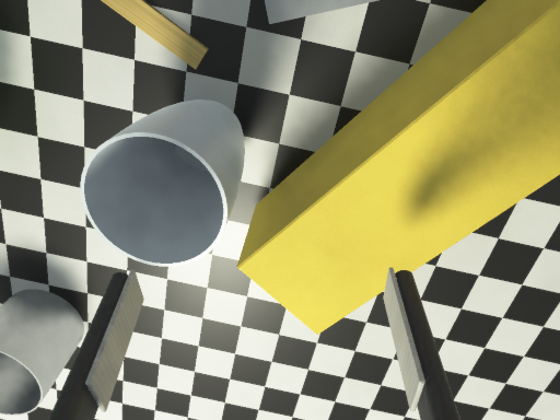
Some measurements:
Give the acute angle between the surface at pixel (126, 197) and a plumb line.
2°
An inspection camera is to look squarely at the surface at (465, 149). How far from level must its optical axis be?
90°
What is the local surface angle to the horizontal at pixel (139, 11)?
0°
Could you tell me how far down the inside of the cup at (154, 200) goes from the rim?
7.9 cm
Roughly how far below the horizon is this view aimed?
62°
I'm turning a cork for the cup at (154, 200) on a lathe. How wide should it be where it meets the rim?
5.2 cm
